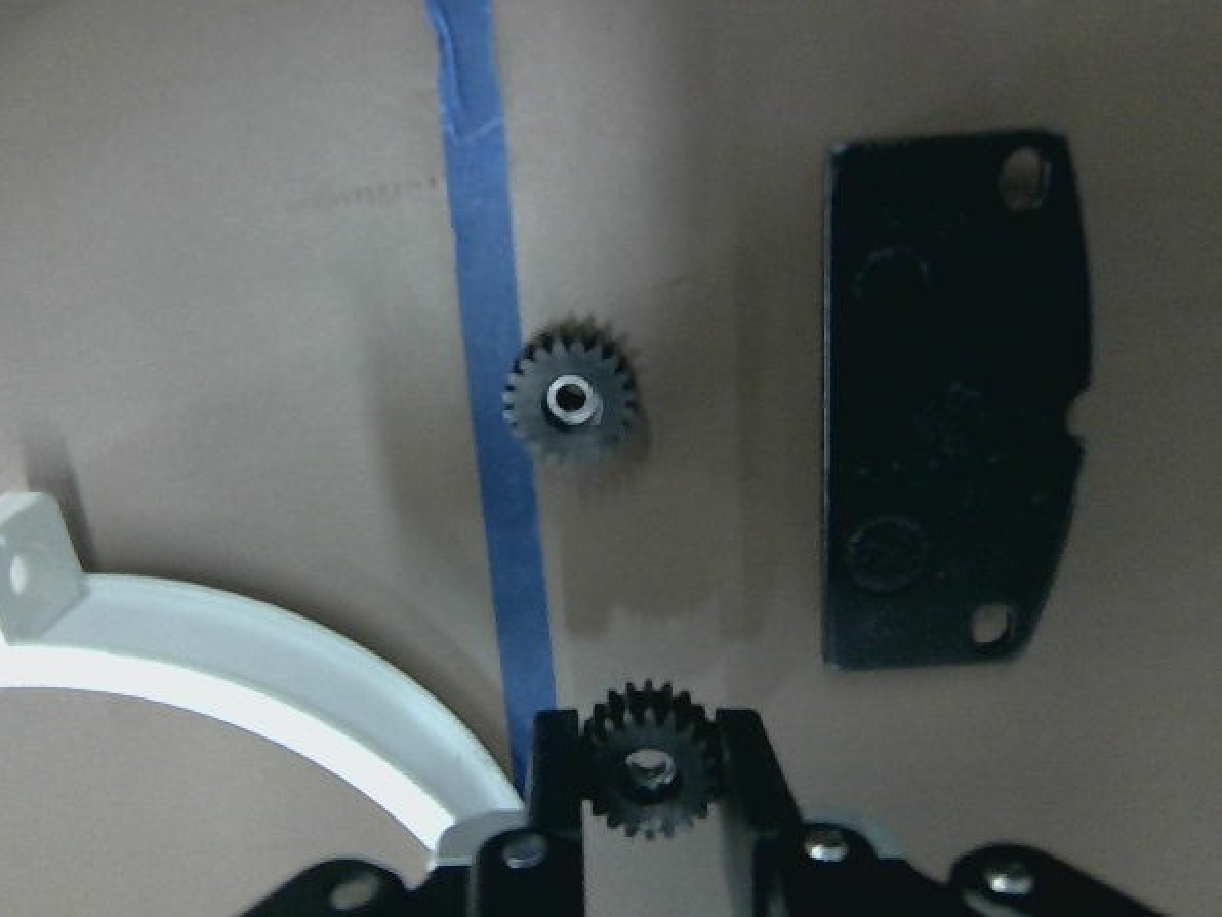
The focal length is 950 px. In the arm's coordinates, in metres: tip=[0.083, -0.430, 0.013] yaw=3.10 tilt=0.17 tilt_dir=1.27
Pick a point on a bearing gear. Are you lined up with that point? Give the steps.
Bearing gear: at (648, 780)
Spot straight below the gripper: (645, 769)
Offset right in the picture ~ 0.001 m
Offset up in the picture ~ 0.008 m
Picture right, in the arm's axes = (cos(yaw), sin(yaw)) = (cos(3.10), sin(3.10)) = (-0.999, 0.042)
Picture up, in the arm's axes = (-sin(yaw), cos(yaw)) = (-0.042, -0.999)
Move = offset right * picture right + offset up * picture up = 0.001 * (-0.999, 0.042) + 0.008 * (-0.042, -0.999) = (-0.001, -0.008) m
Goal = tip + move = (0.083, -0.430) + (-0.001, -0.008) = (0.082, -0.438) m
Distance to move = sqrt((-0.001)**2 + (-0.008)**2) = 0.008 m
Lined up (within 0.02 m)? 0.008 < 0.02, so yes
